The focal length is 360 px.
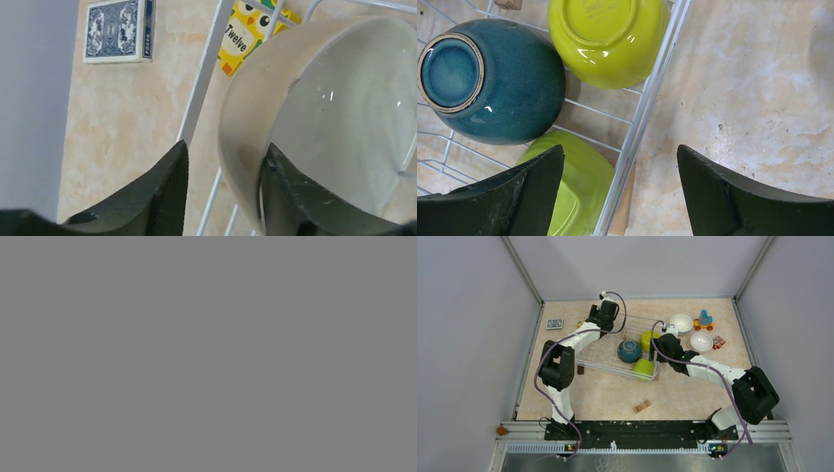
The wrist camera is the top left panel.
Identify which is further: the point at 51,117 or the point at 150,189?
the point at 51,117

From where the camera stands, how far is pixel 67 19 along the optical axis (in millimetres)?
479

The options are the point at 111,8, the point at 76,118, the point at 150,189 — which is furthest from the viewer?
the point at 76,118

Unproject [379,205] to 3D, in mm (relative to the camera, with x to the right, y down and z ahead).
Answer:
(93, 47, 190)

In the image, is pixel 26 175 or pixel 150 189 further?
pixel 26 175

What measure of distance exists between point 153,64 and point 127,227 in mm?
302

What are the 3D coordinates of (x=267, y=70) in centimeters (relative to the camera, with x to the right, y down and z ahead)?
(2.2, -1.8, 12.9)

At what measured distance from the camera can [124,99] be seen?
1.246ft

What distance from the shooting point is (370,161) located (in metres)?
0.18

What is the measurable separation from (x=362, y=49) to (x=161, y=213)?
11.9cm

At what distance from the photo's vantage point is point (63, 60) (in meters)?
0.48

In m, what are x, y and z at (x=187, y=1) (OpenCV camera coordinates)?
(-0.020, -0.110, 0.330)

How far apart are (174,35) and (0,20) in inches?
9.07

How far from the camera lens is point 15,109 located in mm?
447

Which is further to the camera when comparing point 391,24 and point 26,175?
point 26,175

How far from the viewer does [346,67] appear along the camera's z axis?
0.16 m

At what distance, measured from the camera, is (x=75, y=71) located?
43.6 centimetres

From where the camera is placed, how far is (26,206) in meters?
0.47

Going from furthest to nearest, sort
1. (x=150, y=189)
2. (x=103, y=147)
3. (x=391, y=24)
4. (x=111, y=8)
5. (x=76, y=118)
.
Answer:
(x=76, y=118), (x=103, y=147), (x=111, y=8), (x=391, y=24), (x=150, y=189)

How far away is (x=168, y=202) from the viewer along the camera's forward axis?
9.4 cm

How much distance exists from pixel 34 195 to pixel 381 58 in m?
0.46

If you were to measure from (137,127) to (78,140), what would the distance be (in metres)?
0.10

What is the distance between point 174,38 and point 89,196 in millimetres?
205
